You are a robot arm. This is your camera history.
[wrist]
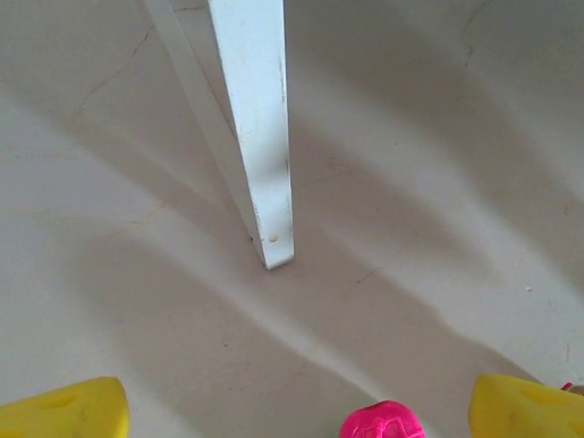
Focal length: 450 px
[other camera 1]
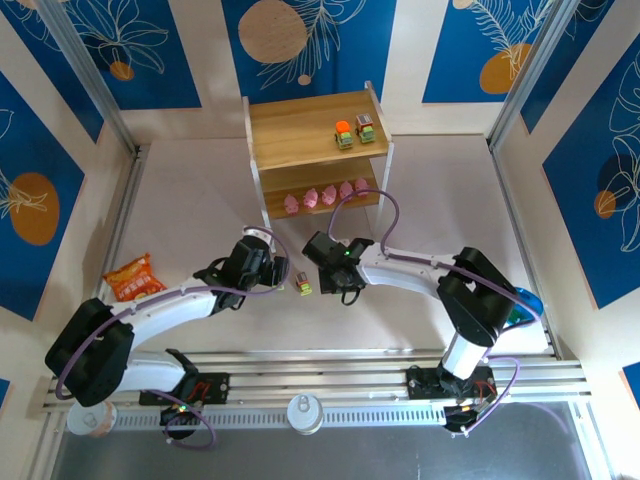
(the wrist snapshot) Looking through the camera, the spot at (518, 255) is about 18.4 centimeters away.
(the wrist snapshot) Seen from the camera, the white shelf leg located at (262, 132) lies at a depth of 9.5 centimeters.
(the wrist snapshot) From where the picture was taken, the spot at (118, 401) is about 9.0 centimeters away.
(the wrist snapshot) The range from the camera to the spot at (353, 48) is 22.5 centimeters.
